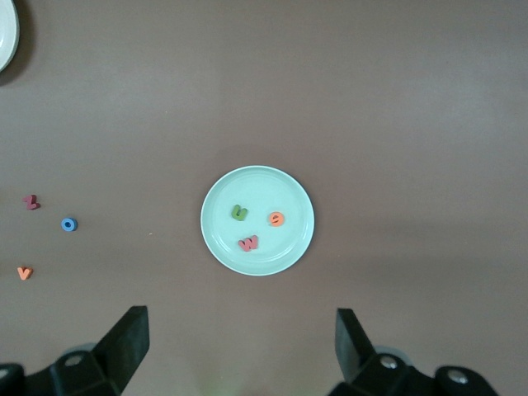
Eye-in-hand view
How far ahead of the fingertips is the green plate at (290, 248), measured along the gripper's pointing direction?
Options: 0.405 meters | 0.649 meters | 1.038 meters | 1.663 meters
0.405 meters
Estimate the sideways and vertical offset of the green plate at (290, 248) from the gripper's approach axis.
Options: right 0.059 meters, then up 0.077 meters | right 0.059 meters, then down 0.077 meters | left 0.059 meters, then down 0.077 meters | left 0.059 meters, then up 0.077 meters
right 0.059 meters, then down 0.077 meters
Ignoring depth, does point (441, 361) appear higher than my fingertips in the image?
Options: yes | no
no
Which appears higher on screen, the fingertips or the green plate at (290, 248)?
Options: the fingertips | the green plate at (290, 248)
the green plate at (290, 248)
